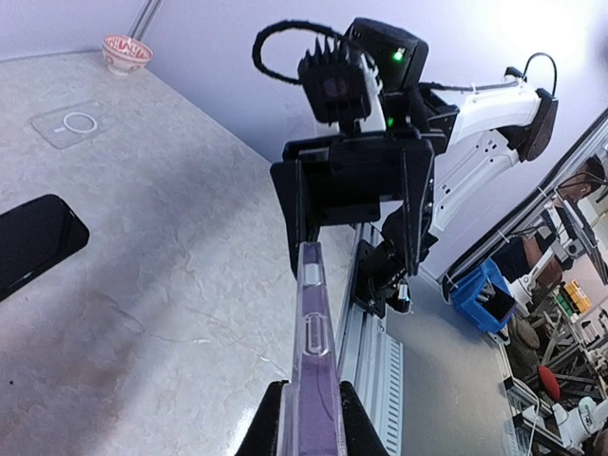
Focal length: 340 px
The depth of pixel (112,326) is 25.6 centimeters.
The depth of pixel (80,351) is 21.9 centimeters.
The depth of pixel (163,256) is 35.2 centimeters.
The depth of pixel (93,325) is 24.3 centimeters.
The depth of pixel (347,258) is 61.0 centimeters.
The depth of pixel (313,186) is 24.1 centimeters.
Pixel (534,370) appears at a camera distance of 234.3 centimeters.
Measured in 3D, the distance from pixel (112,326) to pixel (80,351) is 4.2 centimeters.
